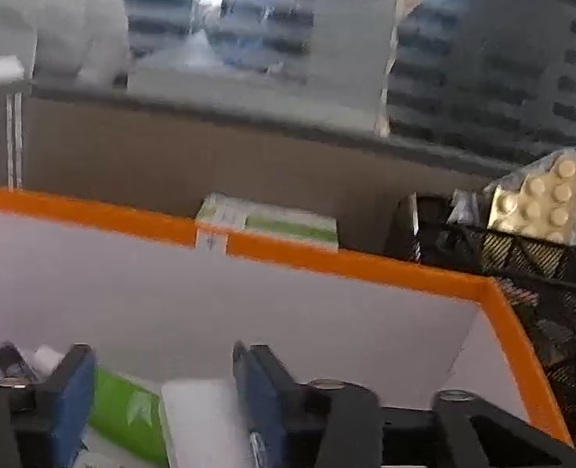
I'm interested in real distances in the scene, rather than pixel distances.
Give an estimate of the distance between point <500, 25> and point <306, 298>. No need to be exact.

Roughly 23 centimeters.

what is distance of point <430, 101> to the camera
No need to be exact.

Roughly 38 centimeters.

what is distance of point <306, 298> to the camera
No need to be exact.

Roughly 29 centimeters.

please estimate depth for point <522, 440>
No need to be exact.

Roughly 8 centimeters.

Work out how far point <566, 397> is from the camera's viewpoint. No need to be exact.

Roughly 35 centimeters.

